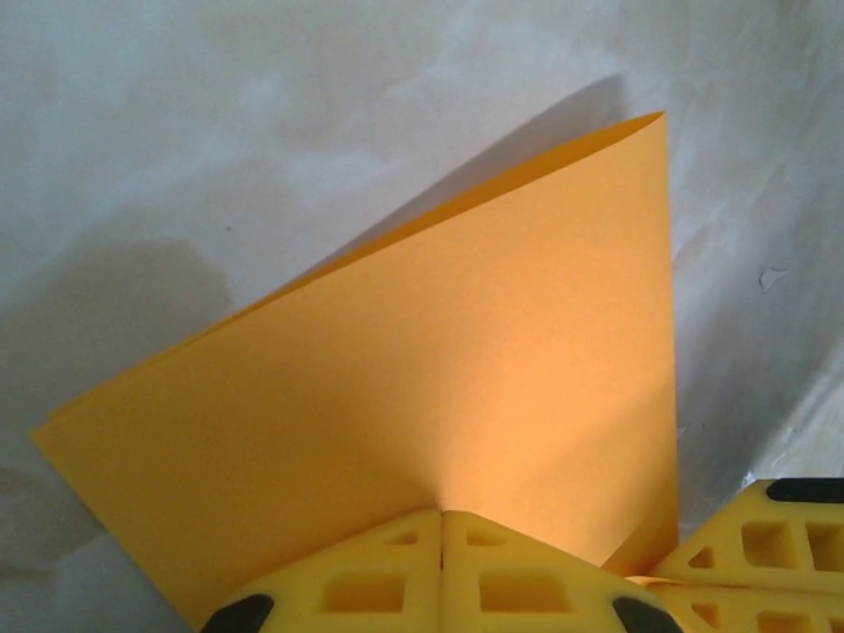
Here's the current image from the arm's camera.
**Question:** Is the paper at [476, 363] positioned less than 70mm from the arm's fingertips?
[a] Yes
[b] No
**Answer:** [a]

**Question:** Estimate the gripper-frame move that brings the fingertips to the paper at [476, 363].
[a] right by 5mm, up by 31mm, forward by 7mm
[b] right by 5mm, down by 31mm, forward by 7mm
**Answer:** [a]

